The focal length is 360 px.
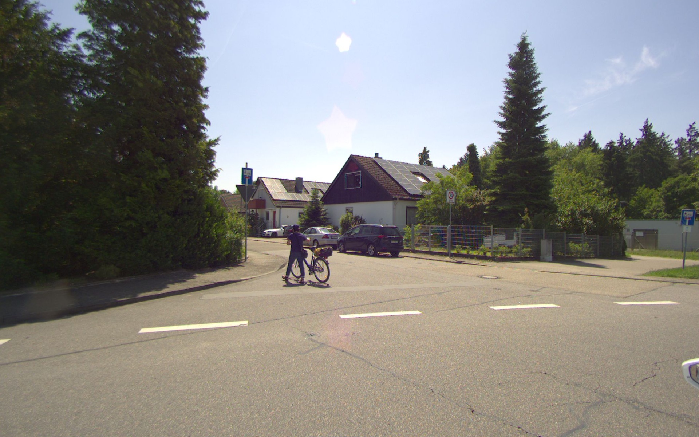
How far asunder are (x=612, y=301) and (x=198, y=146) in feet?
34.7

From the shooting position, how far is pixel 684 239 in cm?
4588

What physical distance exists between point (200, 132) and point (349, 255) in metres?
8.57

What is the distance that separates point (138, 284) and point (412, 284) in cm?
648

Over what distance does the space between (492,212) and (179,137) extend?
20068 millimetres

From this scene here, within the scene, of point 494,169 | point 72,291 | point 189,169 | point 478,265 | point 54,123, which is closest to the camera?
point 72,291

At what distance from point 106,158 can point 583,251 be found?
26.1 m

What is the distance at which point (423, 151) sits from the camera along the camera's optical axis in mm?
48938

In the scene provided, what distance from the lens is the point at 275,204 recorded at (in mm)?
43359

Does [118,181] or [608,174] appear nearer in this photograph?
[118,181]

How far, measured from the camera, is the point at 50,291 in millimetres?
7056

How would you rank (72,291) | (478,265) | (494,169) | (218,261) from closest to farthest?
(72,291)
(218,261)
(478,265)
(494,169)

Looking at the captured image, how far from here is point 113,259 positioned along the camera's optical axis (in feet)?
29.0

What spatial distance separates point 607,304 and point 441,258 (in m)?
10.3

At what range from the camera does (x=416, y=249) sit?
2077 centimetres

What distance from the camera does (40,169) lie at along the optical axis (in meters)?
8.43

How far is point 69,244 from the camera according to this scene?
8.80 metres

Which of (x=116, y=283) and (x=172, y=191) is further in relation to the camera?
(x=172, y=191)

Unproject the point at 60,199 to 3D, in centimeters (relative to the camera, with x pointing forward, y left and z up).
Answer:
(888, 723, 51)

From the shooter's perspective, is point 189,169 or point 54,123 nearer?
point 54,123

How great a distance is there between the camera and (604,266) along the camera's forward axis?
15321mm

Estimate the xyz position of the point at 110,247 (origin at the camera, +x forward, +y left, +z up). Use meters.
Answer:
(8.96, 6.04, -0.63)

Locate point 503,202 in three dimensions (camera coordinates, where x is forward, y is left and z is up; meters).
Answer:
(22.59, -9.53, 1.11)
